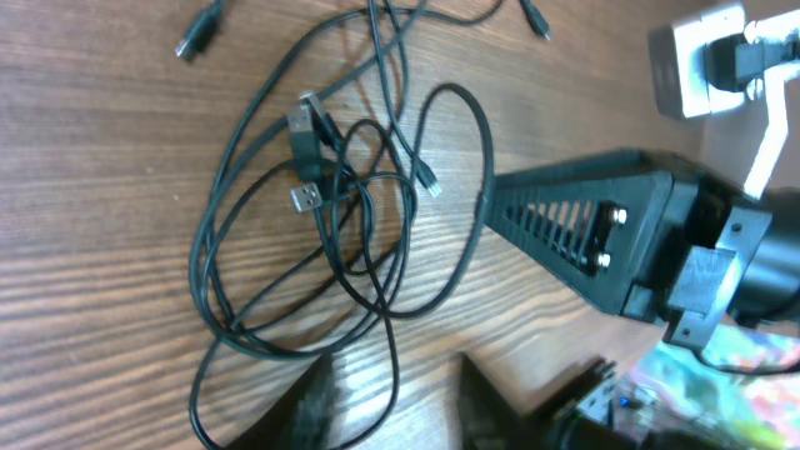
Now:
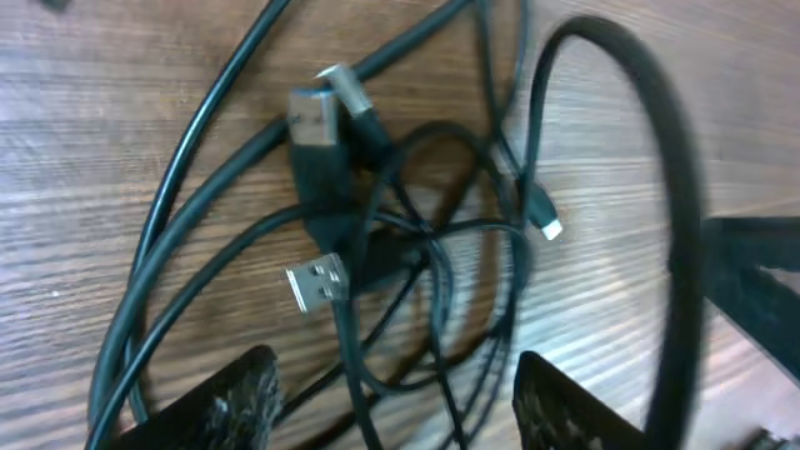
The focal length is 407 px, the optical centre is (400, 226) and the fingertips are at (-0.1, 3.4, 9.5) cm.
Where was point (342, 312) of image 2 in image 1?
[318, 213]
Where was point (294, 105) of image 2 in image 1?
[291, 112]
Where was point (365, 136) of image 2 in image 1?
[325, 128]
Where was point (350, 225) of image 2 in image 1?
[320, 171]
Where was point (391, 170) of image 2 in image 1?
[339, 145]
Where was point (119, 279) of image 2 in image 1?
[205, 194]
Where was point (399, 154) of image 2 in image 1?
[342, 137]
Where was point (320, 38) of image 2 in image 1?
[301, 79]
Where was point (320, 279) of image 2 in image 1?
[307, 195]
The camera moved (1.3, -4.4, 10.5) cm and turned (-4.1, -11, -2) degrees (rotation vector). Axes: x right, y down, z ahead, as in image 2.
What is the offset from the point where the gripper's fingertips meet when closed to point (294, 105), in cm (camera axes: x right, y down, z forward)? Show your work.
In image 1: (291, 112)
Lens distortion: small
Without the rotation = (291, 112) rotated by (4.1, 11, 2) degrees = (375, 82)
Disparity in x = 375 - 294 = 81 px
Pixels from centre = 375 - 400 = -25 px
Depth = (focal length × move right - pixels from centre × move ahead) / disparity = (407 × 1.3 - (-25) × 10.5) / 81 = (529.1 - (-262.5)) / 81 = 791.6 / 81 = 9.8 cm
Right of the camera = (x - centre x) × depth / focal length = (294 - 400) × 9.8 / 407 = -2.6 cm
Down from the camera = (y - centre y) × depth / focal length = (105 - 226) × 9.8 / 407 = -2.9 cm
Offset = (right, down, depth) - fingertips = (-2.6, -2.9, 9.8) - (-0.1, 3.4, 9.5) = (-2.5, -6.3, 0.3) cm
Between the fingers? no
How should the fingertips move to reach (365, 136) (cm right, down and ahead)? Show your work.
In image 1: (325, 128)
Lens distortion: small
Without the rotation = (325, 128) rotated by (4.1, 11, 2) degrees = (407, 97)
Disparity in x = 407 - 365 = 42 px
Pixels from centre = 407 - 400 = 7 px
Depth = (focal length × move right - pixels from centre × move ahead) / disparity = (407 × 1.3 - 7 × 10.5) / 42 = (529.1 - 73.5) / 42 = 455.6 / 42 = 10.8 cm
Right of the camera = (x - centre x) × depth / focal length = (365 - 400) × 10.8 / 407 = -0.9 cm
Down from the camera = (y - centre y) × depth / focal length = (136 - 226) × 10.8 / 407 = -2.4 cm
Offset = (right, down, depth) - fingertips = (-0.9, -2.4, 10.8) - (-0.1, 3.4, 9.5) = (-0.8, -5.8, 1.3) cm
Between the fingers? no
